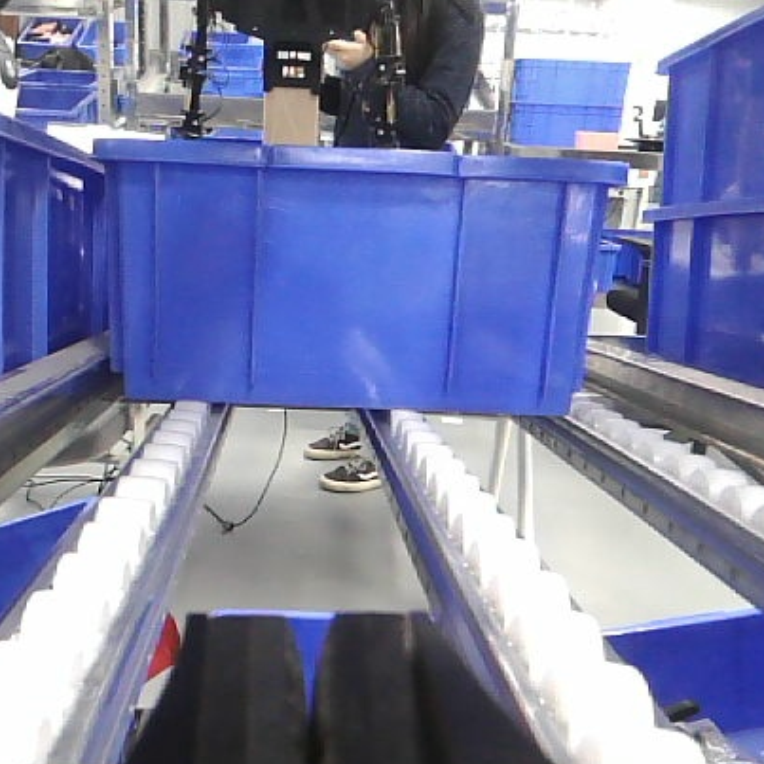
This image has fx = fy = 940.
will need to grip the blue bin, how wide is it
172 mm
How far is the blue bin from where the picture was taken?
628 mm
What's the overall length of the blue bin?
332 mm
